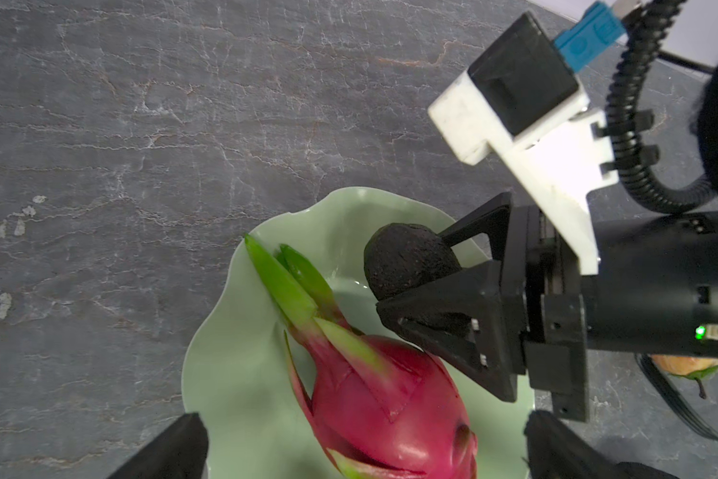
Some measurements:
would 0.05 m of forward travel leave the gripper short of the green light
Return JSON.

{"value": false}

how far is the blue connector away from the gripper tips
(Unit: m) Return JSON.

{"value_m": 0.134}

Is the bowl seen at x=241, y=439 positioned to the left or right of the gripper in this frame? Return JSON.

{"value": "left"}

